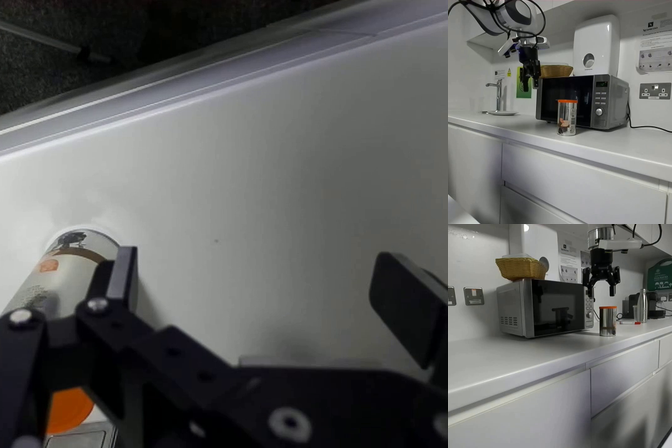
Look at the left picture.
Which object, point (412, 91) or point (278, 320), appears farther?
point (278, 320)

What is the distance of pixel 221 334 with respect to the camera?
0.38 meters

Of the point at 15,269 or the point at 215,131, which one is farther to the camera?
the point at 15,269

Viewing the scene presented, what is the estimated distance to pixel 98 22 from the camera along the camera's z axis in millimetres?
1061

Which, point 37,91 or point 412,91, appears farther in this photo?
point 37,91

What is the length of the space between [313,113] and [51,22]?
3.330 feet

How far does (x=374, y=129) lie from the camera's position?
0.31m

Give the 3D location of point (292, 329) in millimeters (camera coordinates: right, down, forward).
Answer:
(56, 89, 374)

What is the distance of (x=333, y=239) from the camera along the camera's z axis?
340mm

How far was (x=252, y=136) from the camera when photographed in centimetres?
30.5

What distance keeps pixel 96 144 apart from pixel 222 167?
0.09m

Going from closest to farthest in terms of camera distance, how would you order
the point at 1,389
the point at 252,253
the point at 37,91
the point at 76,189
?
the point at 1,389 < the point at 76,189 < the point at 252,253 < the point at 37,91

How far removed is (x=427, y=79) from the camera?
29.5cm

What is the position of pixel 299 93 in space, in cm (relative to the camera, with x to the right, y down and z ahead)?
(4.9, -8.7, 29.4)

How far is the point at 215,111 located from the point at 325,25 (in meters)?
0.30

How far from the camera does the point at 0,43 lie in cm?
106.7

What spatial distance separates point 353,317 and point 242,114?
0.19 metres

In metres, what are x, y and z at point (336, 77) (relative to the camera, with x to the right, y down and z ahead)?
(0.071, -0.095, 0.292)

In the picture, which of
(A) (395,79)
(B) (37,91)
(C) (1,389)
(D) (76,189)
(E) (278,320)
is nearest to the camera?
(C) (1,389)

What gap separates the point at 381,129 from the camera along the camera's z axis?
1.006 feet

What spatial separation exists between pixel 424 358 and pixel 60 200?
0.27 meters

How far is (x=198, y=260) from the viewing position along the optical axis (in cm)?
34.5

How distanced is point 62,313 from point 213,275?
0.14 m
